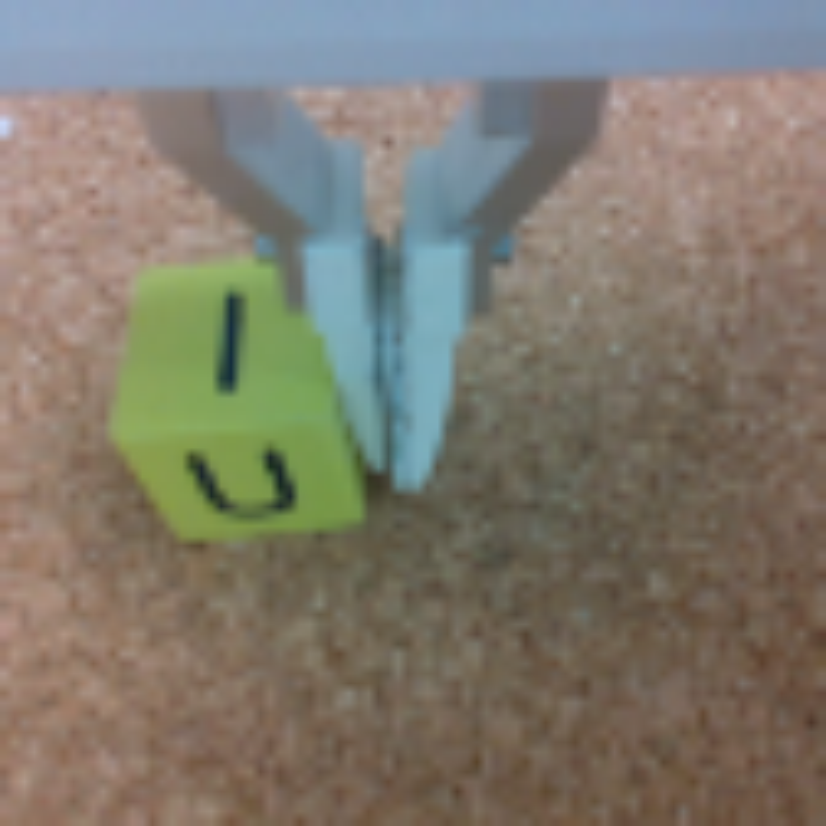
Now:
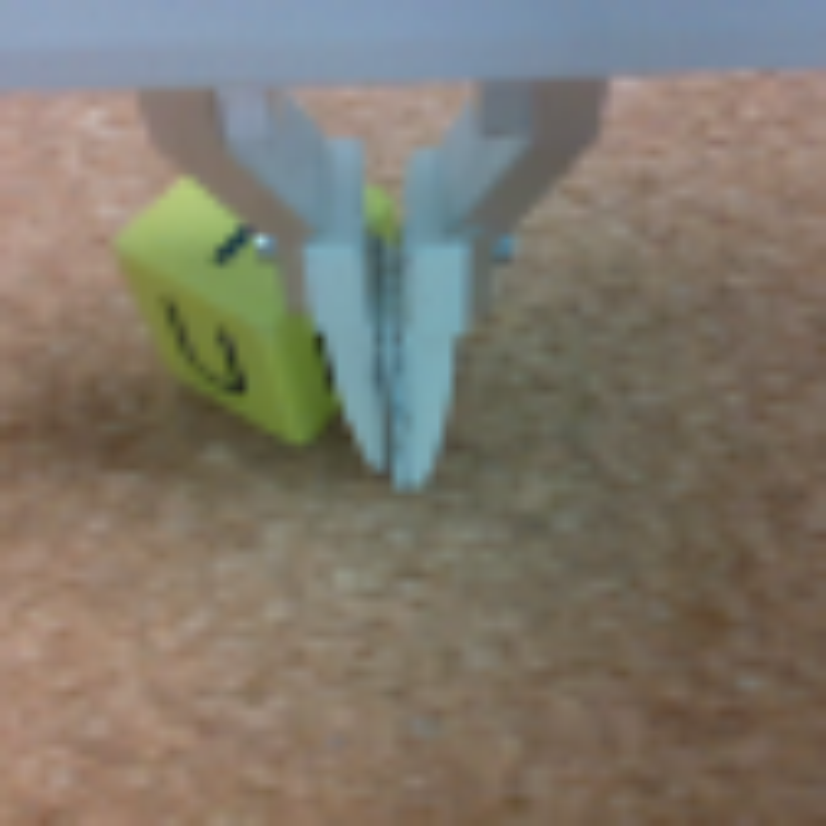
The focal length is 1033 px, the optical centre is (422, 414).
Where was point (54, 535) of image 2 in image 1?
out of view
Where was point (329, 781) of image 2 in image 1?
out of view
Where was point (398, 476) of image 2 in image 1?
moved
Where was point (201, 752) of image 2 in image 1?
out of view
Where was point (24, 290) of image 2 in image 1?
out of view
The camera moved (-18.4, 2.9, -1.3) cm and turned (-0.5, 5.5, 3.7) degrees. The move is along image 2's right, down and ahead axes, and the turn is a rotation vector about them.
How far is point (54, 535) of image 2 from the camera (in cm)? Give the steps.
In image 1: out of view, so can't triangulate
Estimated depth ≈ 18.0 cm
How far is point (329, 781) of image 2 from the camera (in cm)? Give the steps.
In image 1: out of view, so can't triangulate
Estimated depth ≈ 15.6 cm
